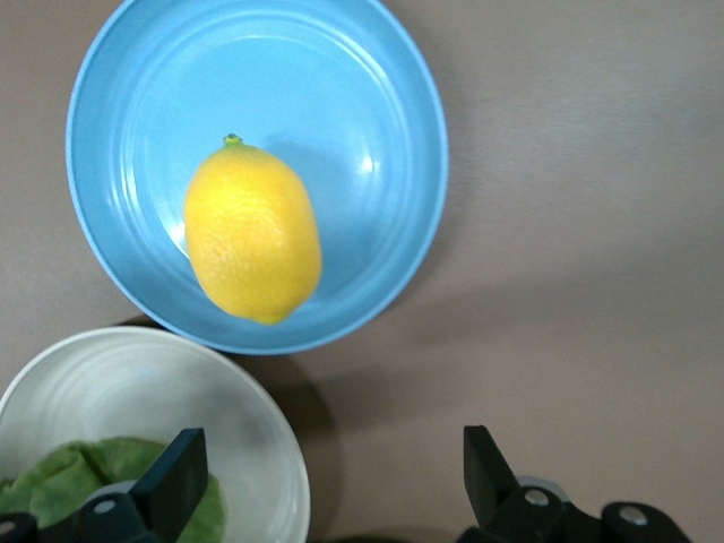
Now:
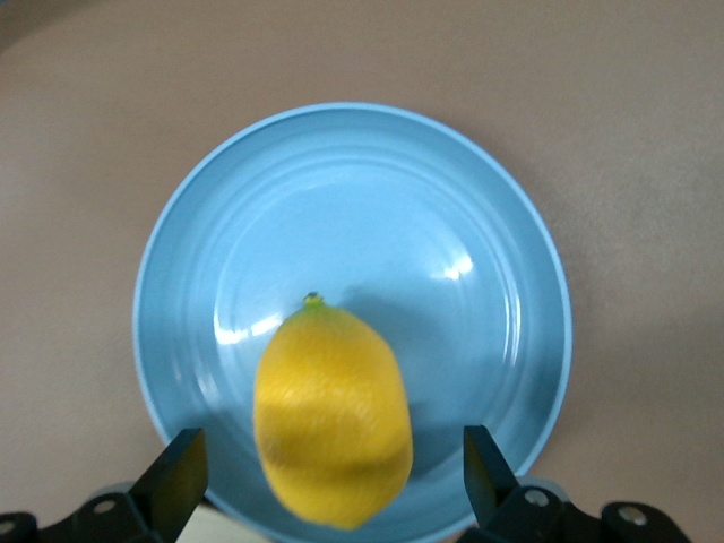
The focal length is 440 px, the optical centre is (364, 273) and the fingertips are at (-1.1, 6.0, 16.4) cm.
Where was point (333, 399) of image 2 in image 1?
[249, 208]
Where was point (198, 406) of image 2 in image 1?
[138, 249]
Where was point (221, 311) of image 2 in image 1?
[151, 164]
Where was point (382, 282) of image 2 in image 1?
[298, 131]
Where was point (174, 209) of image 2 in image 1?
[94, 62]
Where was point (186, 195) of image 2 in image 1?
[104, 47]
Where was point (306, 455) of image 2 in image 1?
[230, 258]
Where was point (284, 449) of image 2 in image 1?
[211, 254]
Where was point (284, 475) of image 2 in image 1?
[213, 275]
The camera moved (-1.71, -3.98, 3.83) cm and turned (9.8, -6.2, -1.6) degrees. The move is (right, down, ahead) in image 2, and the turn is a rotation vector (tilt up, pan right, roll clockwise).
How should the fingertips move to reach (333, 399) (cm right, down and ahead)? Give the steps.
In image 1: (249, 208)
Lens distortion: small
Corrected for the turn = (249, 208) rotated by (-9.8, 6.2, 1.6) degrees = (300, 282)
Parallax in y = 282 - 399 = -117 px
Pixels from centre = 282 - 273 = 9 px
Depth = (focal length * move down - pixels from centre * move ahead) / parallax = (440 * (-3.98) - 9 * 3.83) / (-117) = (-1751.2 - 34.47) / (-117) = -1785.67 / (-117) = 15.3 cm
Right of the camera = (x - centre x) * depth / focal length = (333 - 364) * 15.3 / 440 = -1.1 cm
Down from the camera = (y - centre y) * depth / focal length = (399 - 273) * 15.3 / 440 = 4.4 cm
Offset = (right, down, depth) - fingertips = (-1.1, 4.4, 15.3) - (-1.1, 6.0, 16.4) = (0.0, -1.6, -1.1) cm
Would the fingertips close on that exact spot? maybe
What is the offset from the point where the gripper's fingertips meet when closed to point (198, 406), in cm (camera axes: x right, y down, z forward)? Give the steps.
In image 1: (138, 249)
Lens distortion: small
Corrected for the turn = (138, 249) rotated by (-9.8, 6.2, 1.6) degrees = (194, 319)
Parallax in y = 319 - 406 = -87 px
Pixels from centre = 319 - 273 = 46 px
Depth = (focal length * move down - pixels from centre * move ahead) / parallax = (440 * (-3.98) - 46 * 3.83) / (-87) = (-1751.2 - 176.18) / (-87) = -1927.38 / (-87) = 22.2 cm
Right of the camera: about -8.5 cm
Down from the camera: about 6.8 cm
Offset = (right, down, depth) - fingertips = (-8.5, 6.8, 22.2) - (-1.1, 6.0, 16.4) = (-7.4, 0.8, 5.8) cm
Would the fingertips close on that exact spot? no
